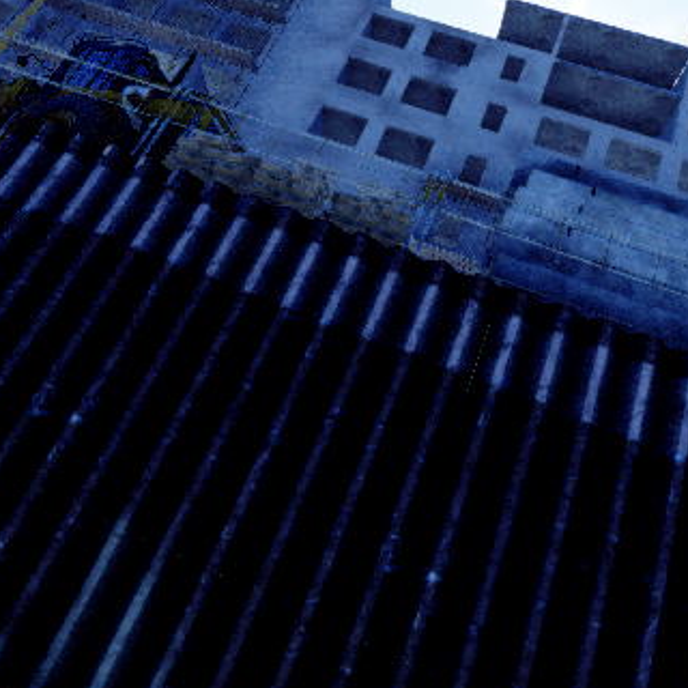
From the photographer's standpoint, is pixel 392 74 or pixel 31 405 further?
pixel 392 74

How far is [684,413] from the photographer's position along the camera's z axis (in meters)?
7.46

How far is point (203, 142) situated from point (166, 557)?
19.7 ft

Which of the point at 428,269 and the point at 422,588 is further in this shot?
the point at 428,269

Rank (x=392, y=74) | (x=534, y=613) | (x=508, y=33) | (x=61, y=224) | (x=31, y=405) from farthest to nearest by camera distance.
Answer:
(x=508, y=33), (x=392, y=74), (x=61, y=224), (x=31, y=405), (x=534, y=613)

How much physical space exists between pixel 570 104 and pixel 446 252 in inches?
670

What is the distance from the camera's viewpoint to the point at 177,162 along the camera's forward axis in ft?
32.7

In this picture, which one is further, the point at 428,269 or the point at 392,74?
the point at 392,74

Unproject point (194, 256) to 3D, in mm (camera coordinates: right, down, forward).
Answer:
(-1808, -1106, 8326)

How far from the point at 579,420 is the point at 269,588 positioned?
11.7 ft

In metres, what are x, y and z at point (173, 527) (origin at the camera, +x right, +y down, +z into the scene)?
(-1.67, 1.74, 7.17)

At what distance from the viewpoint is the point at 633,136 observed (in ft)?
122

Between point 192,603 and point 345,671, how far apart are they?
154cm

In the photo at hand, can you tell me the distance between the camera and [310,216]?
31.8ft

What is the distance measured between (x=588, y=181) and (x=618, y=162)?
3326cm

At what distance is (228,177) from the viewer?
990 cm

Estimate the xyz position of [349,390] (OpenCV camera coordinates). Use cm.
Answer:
(7, 44, 762)

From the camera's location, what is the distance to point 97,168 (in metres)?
8.65

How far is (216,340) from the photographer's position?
7824 mm

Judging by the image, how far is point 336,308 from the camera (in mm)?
7945

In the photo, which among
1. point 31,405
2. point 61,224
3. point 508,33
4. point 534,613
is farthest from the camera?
point 508,33

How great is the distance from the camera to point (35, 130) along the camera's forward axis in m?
9.05

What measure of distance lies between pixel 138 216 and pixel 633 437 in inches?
248
